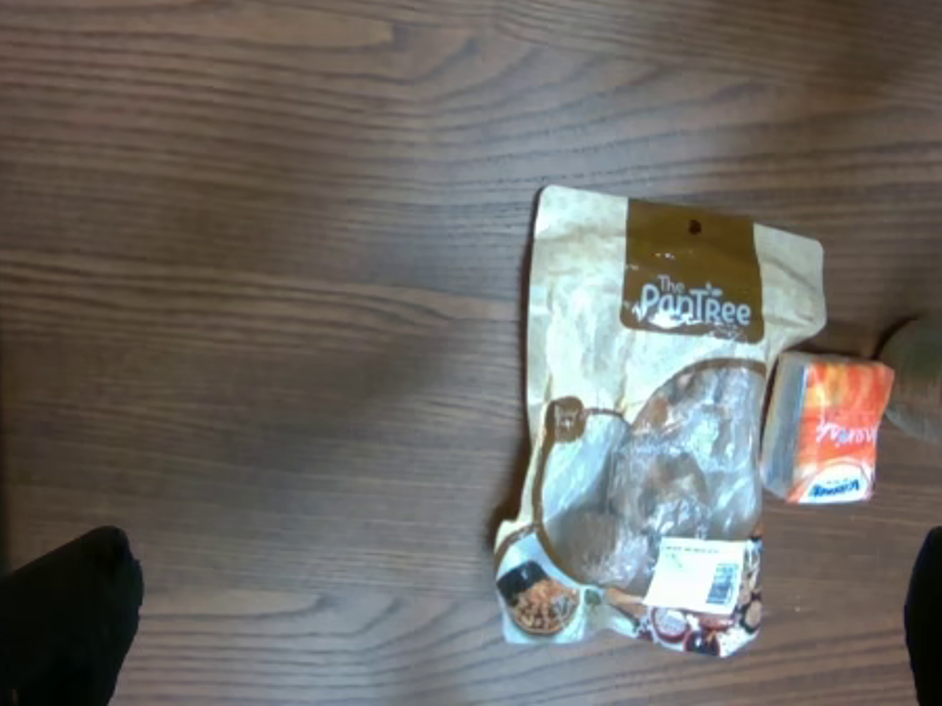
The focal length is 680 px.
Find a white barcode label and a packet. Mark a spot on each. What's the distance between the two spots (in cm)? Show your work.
White barcode label: pixel (698, 572), depth ≈ 33.6 cm
Packet: pixel (675, 290), depth ≈ 32.0 cm
Difference in the image plane ≈ 14.0 cm
Depth difference = 33.6 - 32.0 = 1.6 cm
Total distance = √(difference in the image plane² + depth difference²) = √(14.0² + 1.6²) = 14.1 cm
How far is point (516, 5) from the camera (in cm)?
32.0
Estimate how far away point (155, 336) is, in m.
0.32
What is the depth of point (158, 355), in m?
0.32
